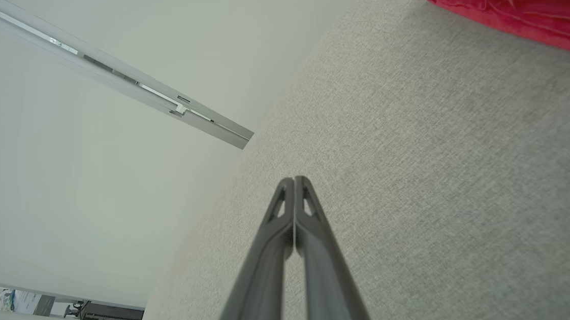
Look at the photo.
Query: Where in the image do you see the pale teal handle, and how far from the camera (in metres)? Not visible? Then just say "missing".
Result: missing
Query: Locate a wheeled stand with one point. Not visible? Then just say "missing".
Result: missing
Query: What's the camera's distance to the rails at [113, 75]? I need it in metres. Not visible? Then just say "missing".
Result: 0.655 m.
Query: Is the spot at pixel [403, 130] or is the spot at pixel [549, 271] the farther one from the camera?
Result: The spot at pixel [403, 130].
